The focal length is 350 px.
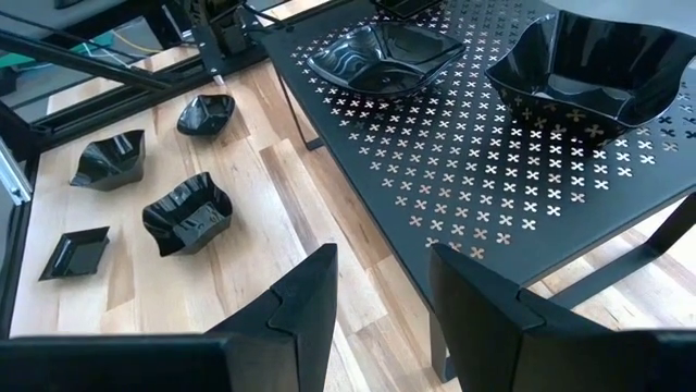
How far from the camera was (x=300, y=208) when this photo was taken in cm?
40.8

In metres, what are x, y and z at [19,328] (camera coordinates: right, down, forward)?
(-0.356, 0.140, 0.370)

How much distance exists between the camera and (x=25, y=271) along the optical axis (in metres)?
0.416

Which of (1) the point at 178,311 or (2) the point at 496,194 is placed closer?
(2) the point at 496,194

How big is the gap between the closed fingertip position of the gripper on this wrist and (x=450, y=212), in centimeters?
9.4

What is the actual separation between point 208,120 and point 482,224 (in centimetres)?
43.9

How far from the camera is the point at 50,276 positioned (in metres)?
0.388

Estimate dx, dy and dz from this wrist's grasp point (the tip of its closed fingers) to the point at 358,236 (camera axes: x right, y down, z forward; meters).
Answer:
(-0.007, 0.024, 0.262)

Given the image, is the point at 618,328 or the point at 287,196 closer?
the point at 618,328

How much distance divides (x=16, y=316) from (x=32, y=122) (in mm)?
354

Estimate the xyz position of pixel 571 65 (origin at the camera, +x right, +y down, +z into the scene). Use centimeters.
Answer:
(14.5, -8.7, 23.3)

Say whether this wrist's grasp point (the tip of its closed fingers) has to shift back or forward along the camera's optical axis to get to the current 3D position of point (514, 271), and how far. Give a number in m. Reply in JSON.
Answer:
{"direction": "forward", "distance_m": 0.057}

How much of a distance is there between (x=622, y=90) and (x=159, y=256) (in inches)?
17.78

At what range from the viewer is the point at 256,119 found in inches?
20.56

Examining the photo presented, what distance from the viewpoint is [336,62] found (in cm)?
26.6

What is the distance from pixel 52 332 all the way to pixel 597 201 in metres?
0.493

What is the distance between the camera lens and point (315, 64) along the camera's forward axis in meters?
0.266

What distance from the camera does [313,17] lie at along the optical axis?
35.8cm

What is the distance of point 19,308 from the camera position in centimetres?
38.5

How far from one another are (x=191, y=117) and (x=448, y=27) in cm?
37.6

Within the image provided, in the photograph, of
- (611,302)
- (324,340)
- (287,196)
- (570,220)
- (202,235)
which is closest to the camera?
(324,340)

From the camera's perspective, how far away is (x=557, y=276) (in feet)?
1.027

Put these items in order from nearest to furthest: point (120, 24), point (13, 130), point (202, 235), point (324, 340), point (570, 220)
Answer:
point (324, 340), point (570, 220), point (202, 235), point (13, 130), point (120, 24)

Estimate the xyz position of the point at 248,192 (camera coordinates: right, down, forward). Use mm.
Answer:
(-132, -5, 437)

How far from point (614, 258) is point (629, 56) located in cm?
18.6

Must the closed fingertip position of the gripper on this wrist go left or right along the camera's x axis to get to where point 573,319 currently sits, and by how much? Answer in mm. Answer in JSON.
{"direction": "right", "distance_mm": 28}

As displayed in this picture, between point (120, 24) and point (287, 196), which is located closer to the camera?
point (287, 196)
